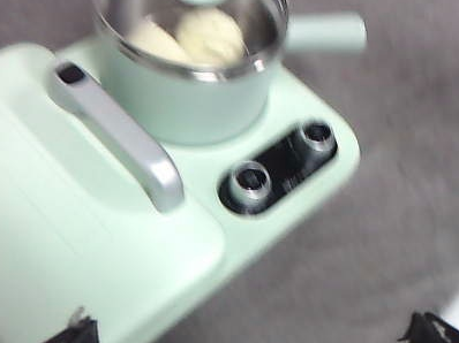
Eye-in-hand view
If this photo were cropped to just its left half, would most of the plain bun located at (x=157, y=42) survive the crop?
Options: yes | no
yes
Would the NumPy slice img[:, :img.shape[1] // 2] include the plain bun located at (x=157, y=42)?
Options: no | yes
yes
